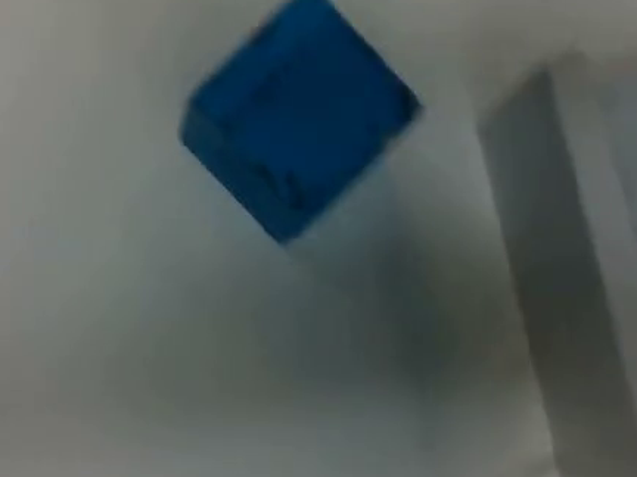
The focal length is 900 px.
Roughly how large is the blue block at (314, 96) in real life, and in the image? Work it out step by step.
Real size ≈ 6.3 cm
Edge pixels: (224, 184), (368, 45)
Size in the image = √((368 - 224)² + (184 - 45)²) = 200 px
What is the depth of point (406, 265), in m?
0.31
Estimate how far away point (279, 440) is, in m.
0.30
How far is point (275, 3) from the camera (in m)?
0.31
